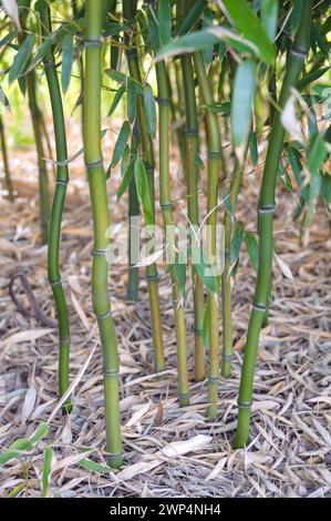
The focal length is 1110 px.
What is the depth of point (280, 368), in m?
2.060
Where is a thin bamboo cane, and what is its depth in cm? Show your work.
Position in the image: (210, 222)
Endpoints: (197, 52), (214, 418)
Size in pixels = √((214 - 197)² + (418 - 52)²) = 366 px
Actual size ≈ 56.7 cm
Distance = focal length × actual size / size in pixels = 1110 × 56.7 / 366 = 172.0 cm
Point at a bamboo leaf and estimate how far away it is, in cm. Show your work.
Position in the image: (207, 42)
Endpoints: (161, 49), (254, 43)
Size in pixels = √((254 - 161)² + (49 - 43)²) = 93 px
Actual size ≈ 11.3 cm
Distance = focal length × actual size / size in pixels = 1110 × 11.3 / 93 = 134.9 cm
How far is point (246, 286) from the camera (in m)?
2.405
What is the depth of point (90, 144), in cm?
159.4
